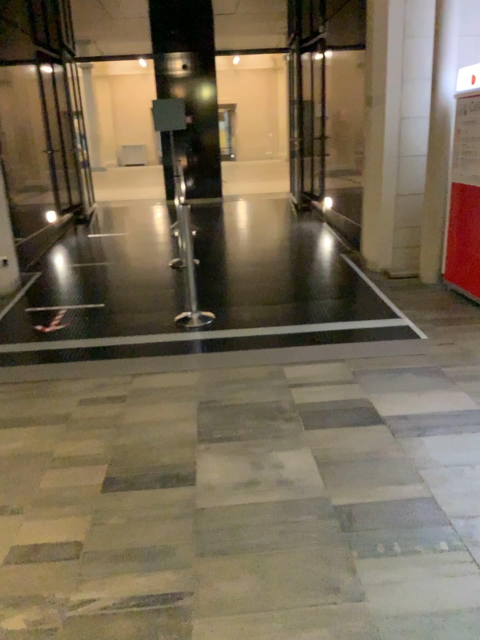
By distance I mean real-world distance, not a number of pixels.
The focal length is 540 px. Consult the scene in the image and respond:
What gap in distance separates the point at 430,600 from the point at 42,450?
201 centimetres

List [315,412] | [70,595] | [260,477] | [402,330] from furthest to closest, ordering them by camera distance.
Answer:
[402,330], [315,412], [260,477], [70,595]

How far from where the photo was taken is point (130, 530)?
7.35 ft

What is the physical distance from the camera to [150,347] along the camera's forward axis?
420 cm

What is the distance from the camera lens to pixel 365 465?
2.61 metres

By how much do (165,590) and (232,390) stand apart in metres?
1.65

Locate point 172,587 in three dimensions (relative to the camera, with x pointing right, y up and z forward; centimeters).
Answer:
(-24, -100, 195)

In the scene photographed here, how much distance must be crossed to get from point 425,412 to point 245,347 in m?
1.51

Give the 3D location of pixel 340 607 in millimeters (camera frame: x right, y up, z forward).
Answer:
(345, -1005, 1827)

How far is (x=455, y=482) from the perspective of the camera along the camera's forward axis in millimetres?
2436

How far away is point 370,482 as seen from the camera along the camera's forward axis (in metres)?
2.48

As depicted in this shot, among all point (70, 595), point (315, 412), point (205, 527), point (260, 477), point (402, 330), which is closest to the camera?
point (70, 595)

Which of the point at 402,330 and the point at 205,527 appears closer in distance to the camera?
the point at 205,527

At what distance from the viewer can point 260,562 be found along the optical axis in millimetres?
2037

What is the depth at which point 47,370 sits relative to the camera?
3.91 meters

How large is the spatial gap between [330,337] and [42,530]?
8.44ft

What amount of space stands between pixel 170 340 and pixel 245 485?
1.97m

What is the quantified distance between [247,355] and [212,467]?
1428mm

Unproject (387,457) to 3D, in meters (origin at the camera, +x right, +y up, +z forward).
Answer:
(0.74, -0.72, 2.66)

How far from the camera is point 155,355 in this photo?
4086mm

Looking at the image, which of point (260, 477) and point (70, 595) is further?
point (260, 477)

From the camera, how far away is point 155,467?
8.78 ft
